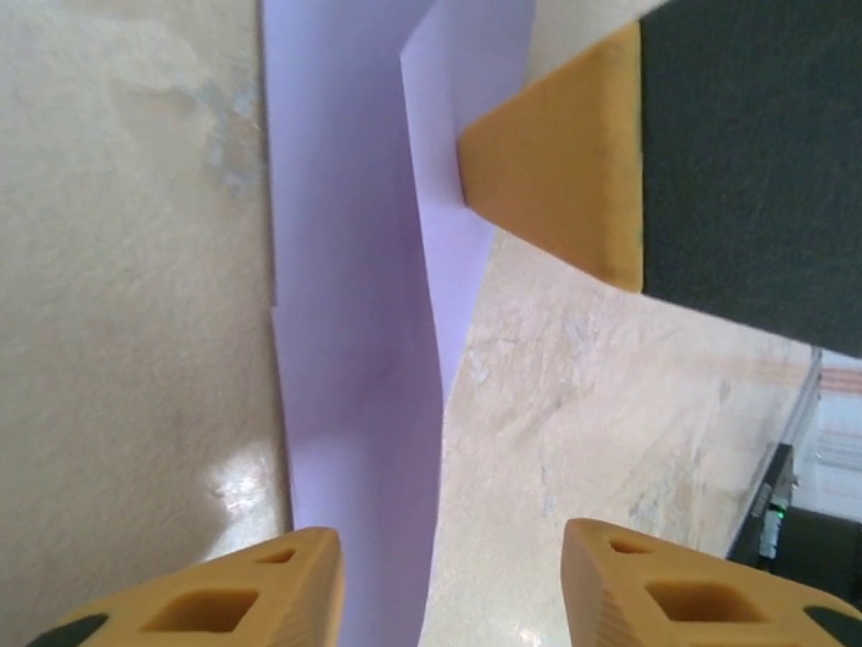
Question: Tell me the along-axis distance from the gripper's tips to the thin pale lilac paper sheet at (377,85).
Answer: 2.3in

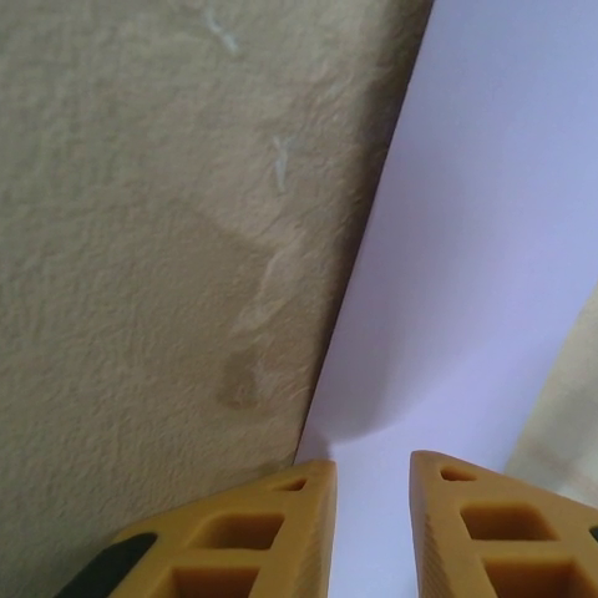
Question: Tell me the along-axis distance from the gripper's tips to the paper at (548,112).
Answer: 0.9in

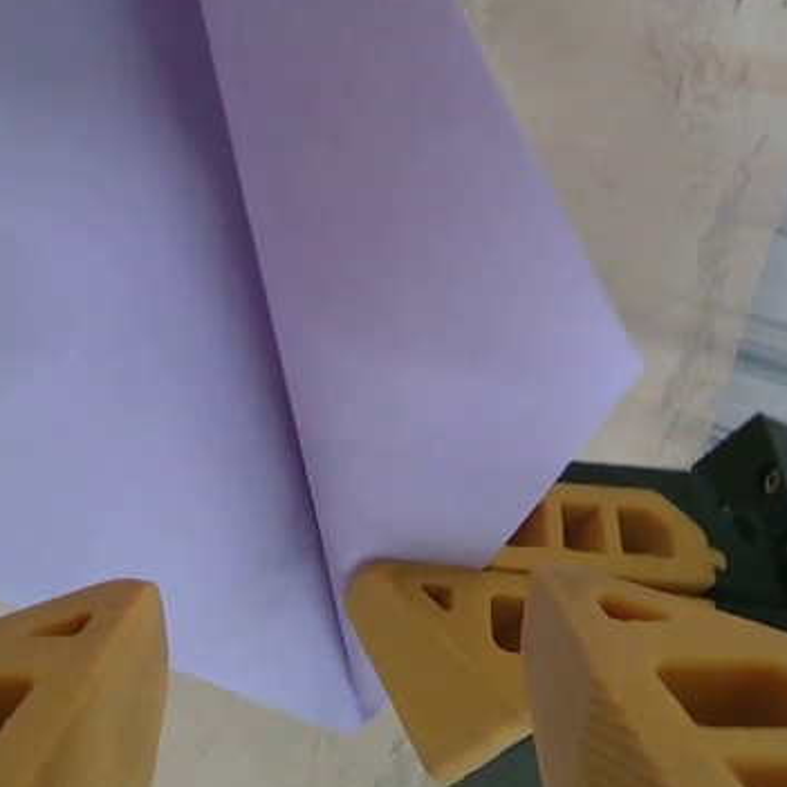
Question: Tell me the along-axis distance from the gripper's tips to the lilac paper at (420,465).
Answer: 1.7in

